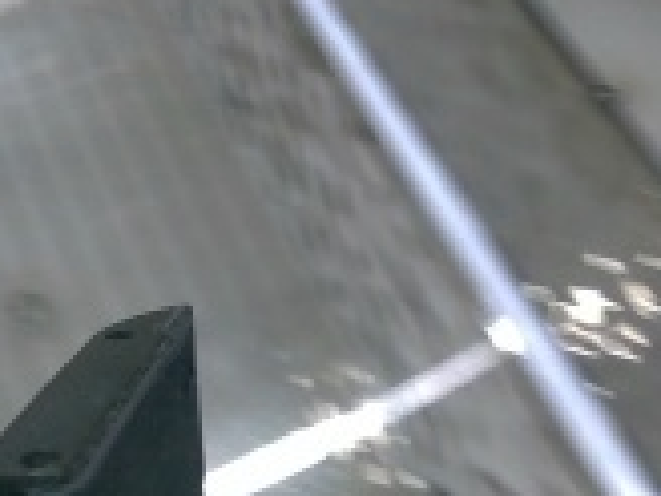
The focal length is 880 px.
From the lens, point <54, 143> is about 26.3 cm away.
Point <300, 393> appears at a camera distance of 23.3 cm.
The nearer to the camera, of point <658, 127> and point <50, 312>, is point <50, 312>.
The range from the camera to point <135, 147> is 26.6 cm.
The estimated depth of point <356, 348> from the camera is 23.7 cm.
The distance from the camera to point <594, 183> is 21.6 cm.
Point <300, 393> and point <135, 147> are 9.1 cm apart.
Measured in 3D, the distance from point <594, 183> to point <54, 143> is 15.4 cm.
